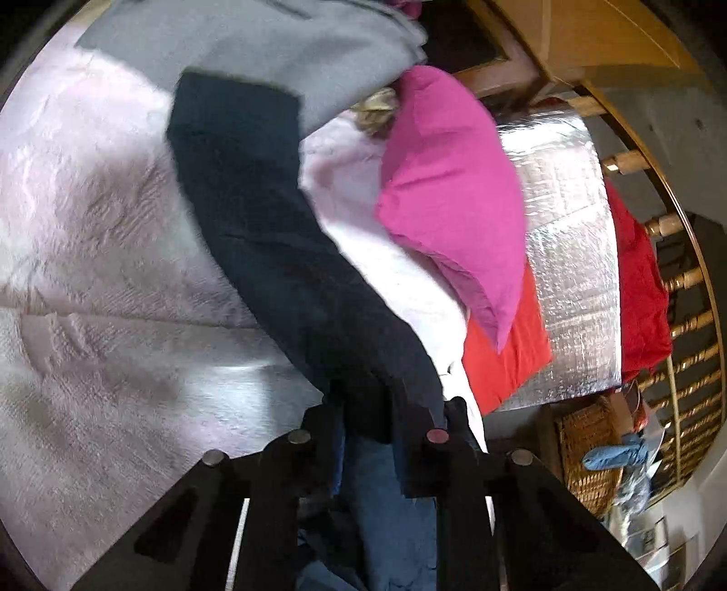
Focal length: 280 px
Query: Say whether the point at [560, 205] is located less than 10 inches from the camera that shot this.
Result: no
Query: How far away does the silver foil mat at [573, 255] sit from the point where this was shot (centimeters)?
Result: 65.5 centimeters
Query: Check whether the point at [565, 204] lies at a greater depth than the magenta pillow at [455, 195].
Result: yes
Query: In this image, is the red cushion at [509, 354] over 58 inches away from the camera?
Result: no
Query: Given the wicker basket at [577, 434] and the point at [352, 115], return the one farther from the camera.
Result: the wicker basket at [577, 434]
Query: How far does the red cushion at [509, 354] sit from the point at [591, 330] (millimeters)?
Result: 375 millimeters
